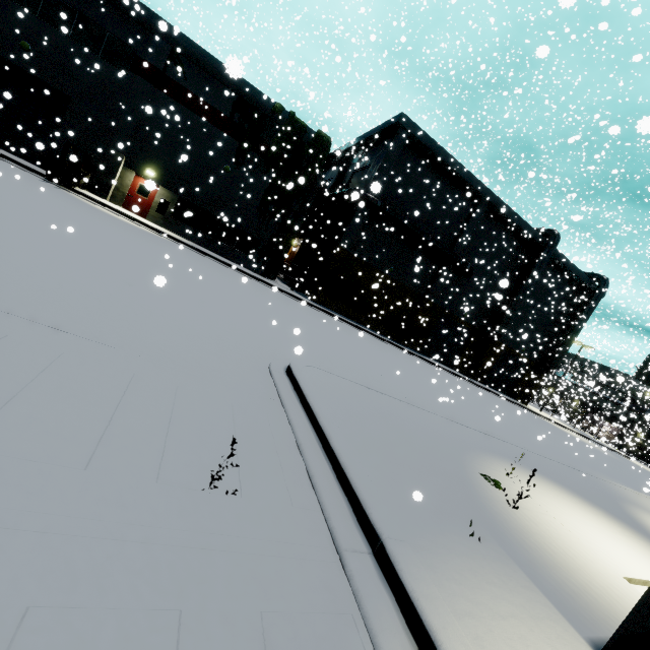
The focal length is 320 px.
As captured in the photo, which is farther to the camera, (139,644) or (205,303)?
(205,303)

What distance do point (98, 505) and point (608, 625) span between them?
5821mm

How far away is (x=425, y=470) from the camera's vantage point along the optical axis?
217 inches

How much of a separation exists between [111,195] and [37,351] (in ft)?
70.3

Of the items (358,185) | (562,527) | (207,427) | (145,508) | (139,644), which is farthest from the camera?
(358,185)

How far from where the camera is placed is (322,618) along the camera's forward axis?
2535 mm

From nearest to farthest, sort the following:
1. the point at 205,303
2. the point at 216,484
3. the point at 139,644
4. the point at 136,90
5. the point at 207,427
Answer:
the point at 139,644 < the point at 216,484 < the point at 207,427 < the point at 205,303 < the point at 136,90

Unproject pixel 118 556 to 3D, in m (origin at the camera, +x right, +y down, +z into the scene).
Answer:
(-1.42, 1.59, 2.23)

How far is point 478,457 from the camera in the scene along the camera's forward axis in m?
7.97

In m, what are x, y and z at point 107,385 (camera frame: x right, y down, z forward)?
(-2.60, 0.72, 3.88)

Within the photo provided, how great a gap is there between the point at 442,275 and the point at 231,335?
26.0 metres

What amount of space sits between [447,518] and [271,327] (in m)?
8.16

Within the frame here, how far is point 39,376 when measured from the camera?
347 cm

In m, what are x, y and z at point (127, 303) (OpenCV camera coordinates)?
(-4.08, -0.45, 6.72)

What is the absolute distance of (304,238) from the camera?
3591 centimetres

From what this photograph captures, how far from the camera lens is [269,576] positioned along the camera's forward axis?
2648 mm

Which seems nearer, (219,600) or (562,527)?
(219,600)

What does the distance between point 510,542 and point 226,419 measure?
439cm

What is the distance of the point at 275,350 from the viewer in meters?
8.84

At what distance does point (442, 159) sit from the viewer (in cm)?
2636

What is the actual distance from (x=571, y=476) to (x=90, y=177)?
2862cm

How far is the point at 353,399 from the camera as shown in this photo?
7.29 m

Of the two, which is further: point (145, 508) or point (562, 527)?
point (562, 527)
